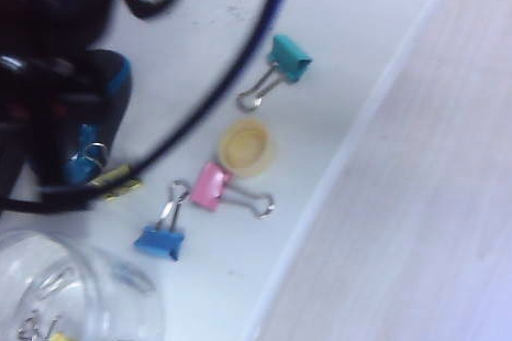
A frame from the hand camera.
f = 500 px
Relative to the pink clip at (207, 194), the teal clip at (287, 58) is on the right in the image.
Vertical direction in the photo, the pink clip at (207, 194) to the teal clip at (287, 58): up.
